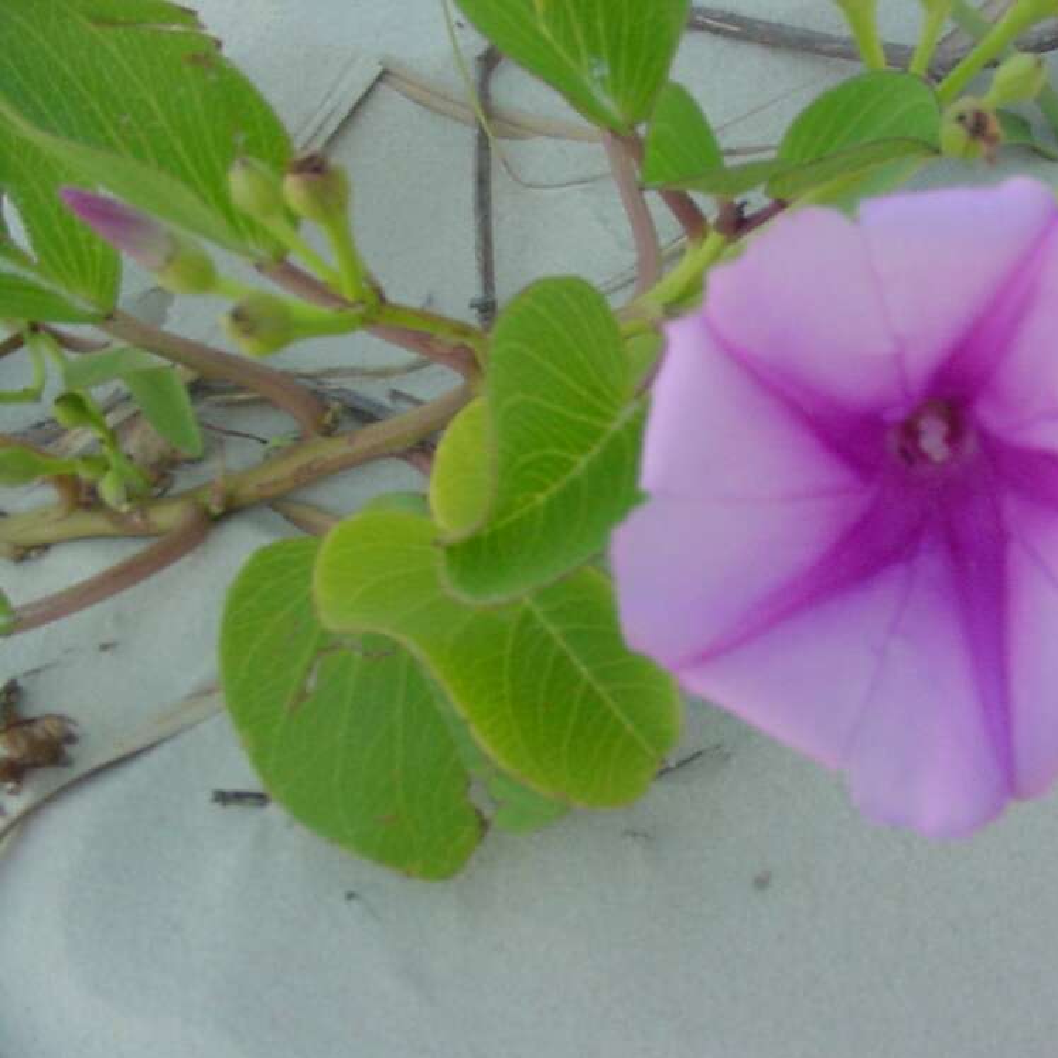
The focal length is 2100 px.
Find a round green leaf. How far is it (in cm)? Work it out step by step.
Position in the image: (511, 661)
Endpoints: (326, 539), (662, 760)
Apparent span = √((662 - 326)² + (760 - 539)²) = 402 px
Actual span ≈ 4.4 cm
Depth = focal length · actual span / apparent span = 2100 · 4.4 / 402 = 23.0 cm
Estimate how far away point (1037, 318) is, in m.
0.19
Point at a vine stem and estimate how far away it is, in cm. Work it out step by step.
Position in the image: (222, 368)
Endpoints: (106, 318), (326, 415)
Apparent span = √((326 - 106)² + (415 - 318)²) = 240 px
Actual span ≈ 3.1 cm
Depth = focal length · actual span / apparent span = 2100 · 3.1 / 240 = 27.1 cm
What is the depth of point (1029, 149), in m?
0.32
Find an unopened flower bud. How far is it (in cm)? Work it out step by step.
Position in the image: (144, 242)
Endpoints: (62, 188), (214, 286)
Apparent span = √((214 - 62)² + (286 - 188)²) = 181 px
Actual span ≈ 1.9 cm
Depth = focal length · actual span / apparent span = 2100 · 1.9 / 181 = 22.0 cm
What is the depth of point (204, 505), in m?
0.28
